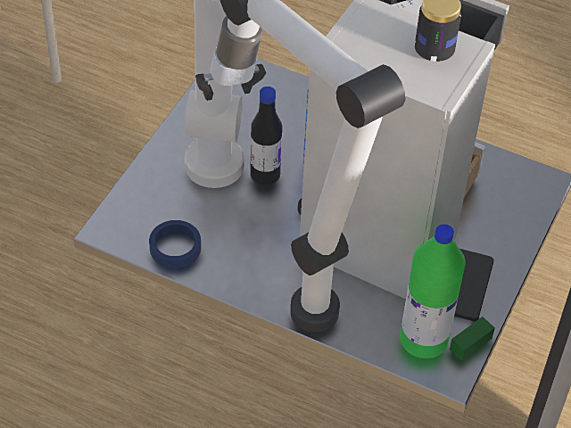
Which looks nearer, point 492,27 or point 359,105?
point 359,105

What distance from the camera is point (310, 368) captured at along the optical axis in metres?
3.544

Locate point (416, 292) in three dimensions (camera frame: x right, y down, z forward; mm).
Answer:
(222, 133, 2333)

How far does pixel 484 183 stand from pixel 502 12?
48.6 cm

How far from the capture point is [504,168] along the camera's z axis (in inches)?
108.49

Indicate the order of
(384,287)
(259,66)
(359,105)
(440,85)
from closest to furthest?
(359,105)
(440,85)
(259,66)
(384,287)

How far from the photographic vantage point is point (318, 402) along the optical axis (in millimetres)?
3480

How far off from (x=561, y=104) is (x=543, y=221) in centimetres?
157.9

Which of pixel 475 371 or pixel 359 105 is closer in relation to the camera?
pixel 359 105

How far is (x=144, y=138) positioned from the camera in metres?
4.033

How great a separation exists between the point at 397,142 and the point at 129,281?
5.254 feet

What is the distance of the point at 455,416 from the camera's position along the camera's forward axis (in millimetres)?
3466

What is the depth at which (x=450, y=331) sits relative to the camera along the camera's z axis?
7.994 ft

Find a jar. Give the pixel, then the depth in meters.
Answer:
(437, 28), 2.153 meters

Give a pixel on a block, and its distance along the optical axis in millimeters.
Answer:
[472, 338], 2450 millimeters

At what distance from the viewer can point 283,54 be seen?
4.274 m

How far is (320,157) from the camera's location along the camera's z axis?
2.376m

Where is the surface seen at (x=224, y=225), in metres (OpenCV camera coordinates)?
(-0.118, 0.021, 2.641)

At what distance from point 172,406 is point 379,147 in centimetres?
139.2
